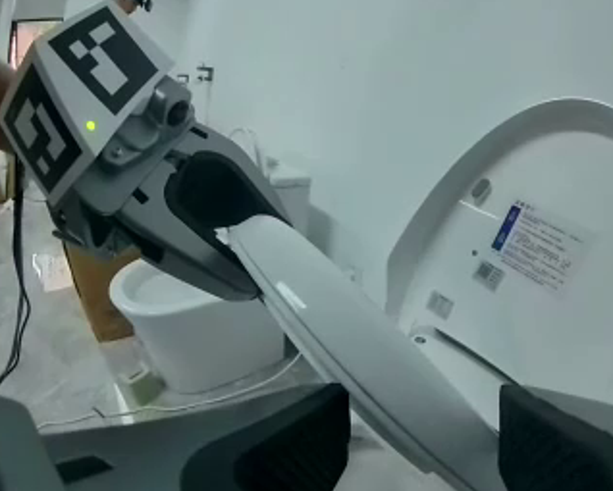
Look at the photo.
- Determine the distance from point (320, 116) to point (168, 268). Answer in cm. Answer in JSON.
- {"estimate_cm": 86.5}
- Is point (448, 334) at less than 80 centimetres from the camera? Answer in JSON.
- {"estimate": true}
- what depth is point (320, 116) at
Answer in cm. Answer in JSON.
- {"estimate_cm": 92.8}
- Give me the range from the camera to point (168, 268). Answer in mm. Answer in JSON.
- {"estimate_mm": 185}
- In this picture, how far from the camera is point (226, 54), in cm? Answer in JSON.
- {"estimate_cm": 180.9}
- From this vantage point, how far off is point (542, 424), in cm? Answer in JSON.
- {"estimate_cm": 5.0}
